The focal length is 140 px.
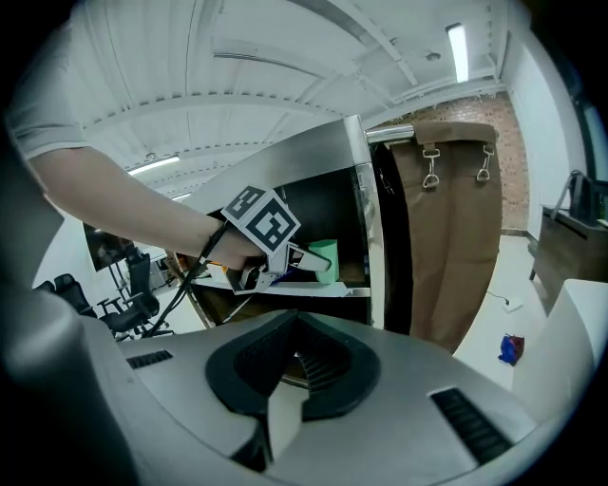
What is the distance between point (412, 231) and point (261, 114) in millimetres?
3243

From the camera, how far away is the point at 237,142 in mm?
2969

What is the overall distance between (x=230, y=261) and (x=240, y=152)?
13.514 ft

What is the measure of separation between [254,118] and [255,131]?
50.5 centimetres

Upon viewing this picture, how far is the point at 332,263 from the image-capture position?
31.3 centimetres

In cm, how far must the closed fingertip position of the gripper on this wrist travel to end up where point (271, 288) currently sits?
28.6

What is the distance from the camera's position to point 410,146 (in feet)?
0.556

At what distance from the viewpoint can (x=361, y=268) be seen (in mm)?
364

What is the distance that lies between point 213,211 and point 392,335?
38.6 cm

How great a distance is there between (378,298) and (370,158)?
0.804 ft

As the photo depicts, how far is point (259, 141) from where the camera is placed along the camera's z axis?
323.6 centimetres

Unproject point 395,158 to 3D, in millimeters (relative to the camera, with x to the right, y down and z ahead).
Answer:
(150, -134, 186)

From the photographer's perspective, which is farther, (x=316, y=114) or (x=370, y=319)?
(x=316, y=114)

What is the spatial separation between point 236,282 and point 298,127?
3919 millimetres

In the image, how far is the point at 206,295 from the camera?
611 millimetres

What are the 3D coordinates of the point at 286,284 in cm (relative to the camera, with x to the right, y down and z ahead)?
(-4.1, 11.4, 37.3)

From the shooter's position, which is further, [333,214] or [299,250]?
[333,214]

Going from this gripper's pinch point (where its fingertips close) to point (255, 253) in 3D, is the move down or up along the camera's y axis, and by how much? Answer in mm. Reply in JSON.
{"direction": "up", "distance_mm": 35}

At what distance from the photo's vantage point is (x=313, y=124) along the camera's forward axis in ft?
9.492

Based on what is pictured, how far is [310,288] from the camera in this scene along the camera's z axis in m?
0.335

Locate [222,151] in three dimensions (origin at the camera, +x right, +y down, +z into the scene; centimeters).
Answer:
(-194.3, -223.1, 293.2)

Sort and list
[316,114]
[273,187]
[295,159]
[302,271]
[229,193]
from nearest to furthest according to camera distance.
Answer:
[295,159] < [273,187] < [229,193] < [302,271] < [316,114]

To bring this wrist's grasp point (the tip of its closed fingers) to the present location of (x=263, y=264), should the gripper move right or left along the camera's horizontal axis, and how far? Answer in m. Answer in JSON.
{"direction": "left", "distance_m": 0.050}

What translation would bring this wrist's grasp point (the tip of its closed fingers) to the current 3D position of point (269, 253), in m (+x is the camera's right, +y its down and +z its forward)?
(-0.035, -0.037, 0.075)

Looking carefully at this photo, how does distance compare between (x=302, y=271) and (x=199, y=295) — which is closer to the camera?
(x=302, y=271)

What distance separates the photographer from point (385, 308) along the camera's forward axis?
25.1cm

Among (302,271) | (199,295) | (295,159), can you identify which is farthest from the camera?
(199,295)
